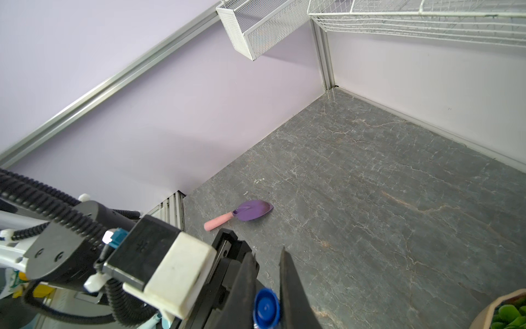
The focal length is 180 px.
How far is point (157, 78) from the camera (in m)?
0.510
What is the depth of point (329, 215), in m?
0.430
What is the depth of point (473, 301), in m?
0.269
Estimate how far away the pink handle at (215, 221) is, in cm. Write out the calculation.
Physical size ≈ 9.8 cm
Edges: (204, 228), (233, 213)
Size in pixels = √((233 - 204)² + (228 - 213)²) = 33 px
Distance = focal length · physical size / size in pixels = 180 · 9.8 / 33 = 53.5 cm
